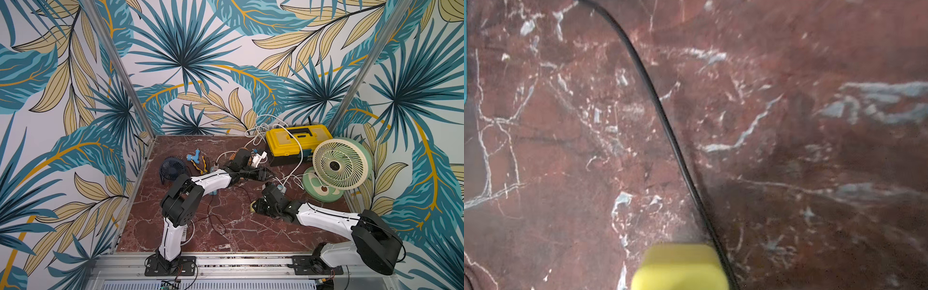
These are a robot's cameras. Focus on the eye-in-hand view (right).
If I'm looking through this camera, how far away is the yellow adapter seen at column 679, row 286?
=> The yellow adapter seen at column 679, row 286 has a depth from the camera of 3.2 in.
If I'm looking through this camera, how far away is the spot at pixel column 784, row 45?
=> The spot at pixel column 784, row 45 has a depth from the camera of 4.8 in.
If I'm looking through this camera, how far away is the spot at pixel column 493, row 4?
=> The spot at pixel column 493, row 4 has a depth from the camera of 8.0 in.
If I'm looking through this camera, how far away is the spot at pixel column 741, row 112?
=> The spot at pixel column 741, row 112 has a depth from the camera of 5.1 in.
